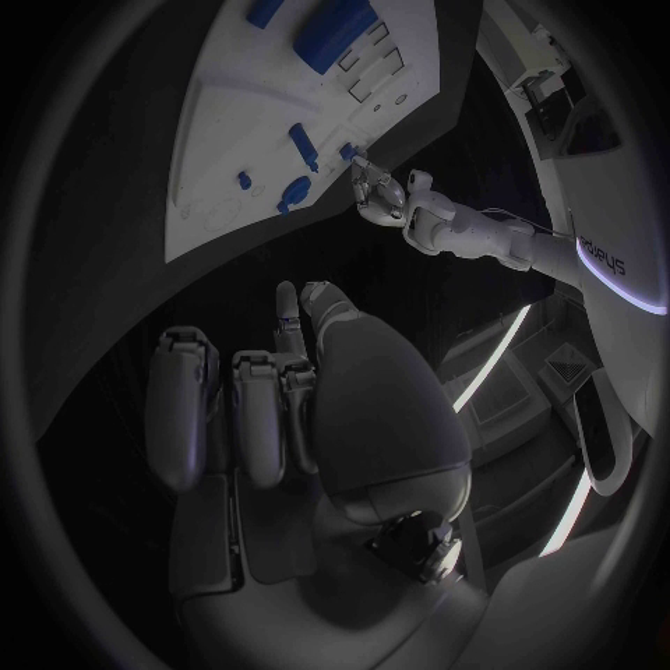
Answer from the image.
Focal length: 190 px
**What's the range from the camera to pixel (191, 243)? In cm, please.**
Approximately 22 cm.

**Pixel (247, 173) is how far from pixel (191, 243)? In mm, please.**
Approximately 125 mm.

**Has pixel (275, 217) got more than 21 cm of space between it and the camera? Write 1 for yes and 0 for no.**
1

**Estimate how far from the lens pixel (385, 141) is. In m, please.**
Approximately 0.36 m.

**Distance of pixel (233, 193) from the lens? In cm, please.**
Approximately 20 cm.

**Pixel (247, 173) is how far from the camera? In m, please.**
Approximately 0.18 m.

